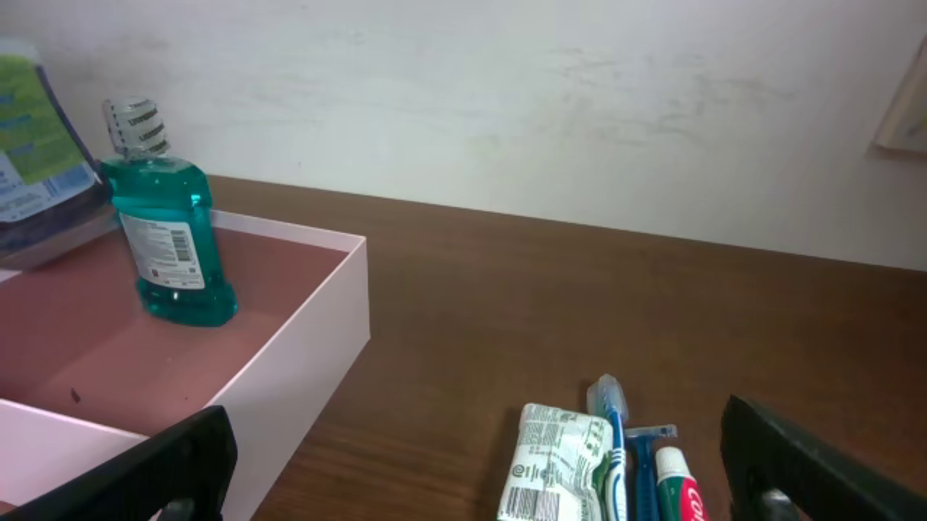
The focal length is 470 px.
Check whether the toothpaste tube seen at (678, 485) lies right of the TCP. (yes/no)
yes
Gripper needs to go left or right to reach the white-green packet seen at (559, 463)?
right
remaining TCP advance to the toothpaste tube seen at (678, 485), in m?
about 0.111 m
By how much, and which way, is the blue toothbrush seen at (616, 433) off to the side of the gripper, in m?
right: 0.096 m
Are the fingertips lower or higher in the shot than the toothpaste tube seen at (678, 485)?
higher
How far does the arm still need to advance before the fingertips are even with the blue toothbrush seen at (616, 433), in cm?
about 14.7 cm
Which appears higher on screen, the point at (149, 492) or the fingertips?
the fingertips
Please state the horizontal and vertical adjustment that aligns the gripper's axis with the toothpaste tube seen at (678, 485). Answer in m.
right: 0.120 m and down: 0.149 m
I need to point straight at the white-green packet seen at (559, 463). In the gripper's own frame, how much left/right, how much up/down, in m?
right: 0.053 m and down: 0.132 m
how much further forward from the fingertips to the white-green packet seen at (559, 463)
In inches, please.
about 4.3 in
